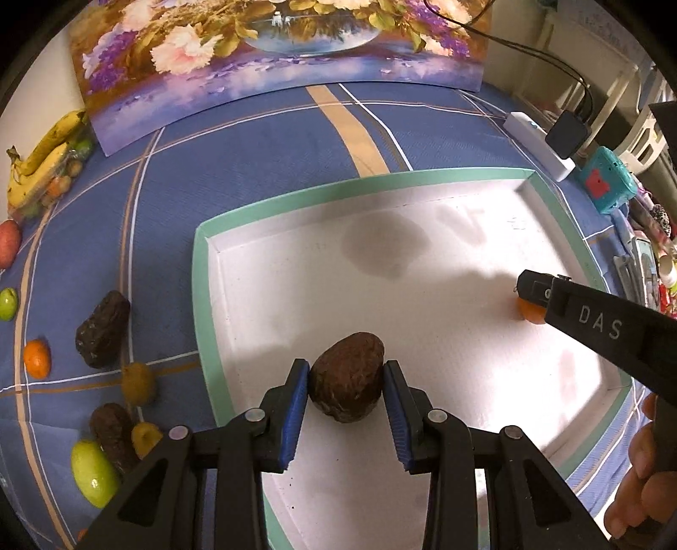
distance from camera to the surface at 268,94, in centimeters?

23.7 cm.

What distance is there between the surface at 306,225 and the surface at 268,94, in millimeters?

226 mm.

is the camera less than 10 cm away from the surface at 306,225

No.

